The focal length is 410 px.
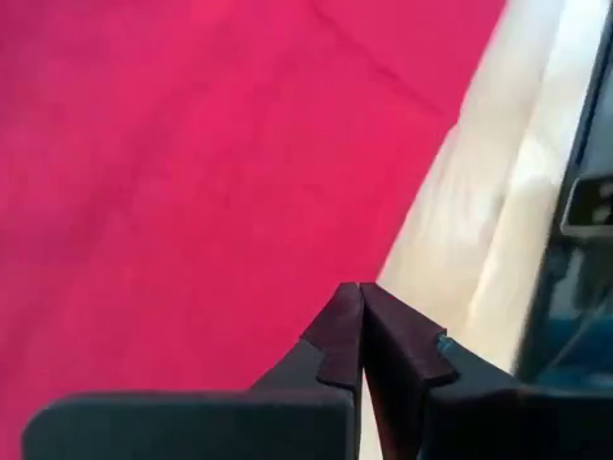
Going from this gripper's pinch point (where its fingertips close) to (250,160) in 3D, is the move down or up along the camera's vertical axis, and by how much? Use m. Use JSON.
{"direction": "up", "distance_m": 0.052}

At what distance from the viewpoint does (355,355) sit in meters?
0.067

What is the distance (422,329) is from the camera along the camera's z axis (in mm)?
76

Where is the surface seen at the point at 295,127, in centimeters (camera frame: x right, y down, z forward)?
(-0.5, -5.0, 20.4)

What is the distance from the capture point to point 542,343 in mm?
261

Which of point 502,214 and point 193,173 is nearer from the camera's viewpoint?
point 193,173

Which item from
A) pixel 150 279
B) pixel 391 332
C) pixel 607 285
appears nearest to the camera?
pixel 391 332

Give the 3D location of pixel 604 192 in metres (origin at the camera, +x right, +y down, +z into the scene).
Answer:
(0.190, -0.024, 0.257)

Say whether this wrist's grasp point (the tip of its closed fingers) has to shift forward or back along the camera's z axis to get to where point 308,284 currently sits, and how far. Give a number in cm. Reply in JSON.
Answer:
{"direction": "forward", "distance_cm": 9.1}

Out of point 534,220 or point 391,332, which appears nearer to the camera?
point 391,332

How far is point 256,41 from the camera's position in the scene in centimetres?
19.8

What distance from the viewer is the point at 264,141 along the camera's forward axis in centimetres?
19.6

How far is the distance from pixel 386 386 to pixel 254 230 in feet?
0.409

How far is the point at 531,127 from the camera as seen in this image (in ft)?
0.934

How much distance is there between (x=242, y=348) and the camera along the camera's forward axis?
0.183 meters

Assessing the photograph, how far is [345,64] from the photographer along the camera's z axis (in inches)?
8.64

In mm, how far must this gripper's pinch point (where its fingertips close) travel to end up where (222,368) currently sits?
94

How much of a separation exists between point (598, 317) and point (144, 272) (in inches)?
10.11

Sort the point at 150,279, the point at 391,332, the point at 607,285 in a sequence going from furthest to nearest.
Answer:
the point at 607,285 > the point at 150,279 > the point at 391,332

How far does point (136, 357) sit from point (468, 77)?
0.802 ft

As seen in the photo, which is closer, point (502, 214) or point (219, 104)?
point (219, 104)

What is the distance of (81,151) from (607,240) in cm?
28.7

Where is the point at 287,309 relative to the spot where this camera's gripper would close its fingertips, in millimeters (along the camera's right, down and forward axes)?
(-22, 17, 85)

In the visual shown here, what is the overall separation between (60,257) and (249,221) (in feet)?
0.247

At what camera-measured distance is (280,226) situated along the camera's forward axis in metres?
0.196

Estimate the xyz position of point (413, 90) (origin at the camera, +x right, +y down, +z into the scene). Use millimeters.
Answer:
(62, -81, 239)

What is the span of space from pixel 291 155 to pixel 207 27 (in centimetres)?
6.8
